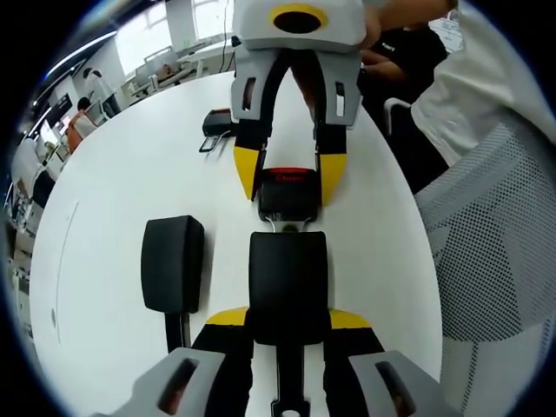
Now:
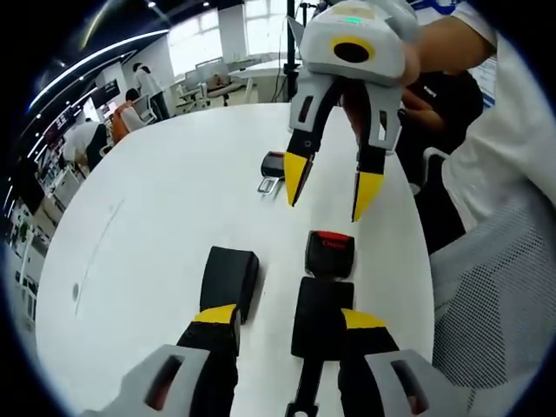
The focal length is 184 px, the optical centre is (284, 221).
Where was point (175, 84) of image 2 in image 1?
[126, 83]
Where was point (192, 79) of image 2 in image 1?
[142, 74]
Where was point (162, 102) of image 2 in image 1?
[115, 103]
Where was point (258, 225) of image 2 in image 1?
[201, 187]
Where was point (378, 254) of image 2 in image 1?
[350, 196]
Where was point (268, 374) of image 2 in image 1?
hidden
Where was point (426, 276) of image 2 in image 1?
[414, 216]
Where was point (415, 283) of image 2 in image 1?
[404, 225]
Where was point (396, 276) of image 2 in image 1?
[378, 219]
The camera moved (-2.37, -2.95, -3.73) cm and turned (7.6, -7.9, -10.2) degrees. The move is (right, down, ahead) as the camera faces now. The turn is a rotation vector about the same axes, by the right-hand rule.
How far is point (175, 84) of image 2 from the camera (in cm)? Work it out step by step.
Same point in image 1: (126, 83)
Lens distortion: too large to triangulate
Estimated depth ~ 228.6 cm
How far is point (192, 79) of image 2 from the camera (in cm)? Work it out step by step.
Same point in image 1: (142, 74)
Lens distortion: too large to triangulate
Estimated depth ~ 217.1 cm
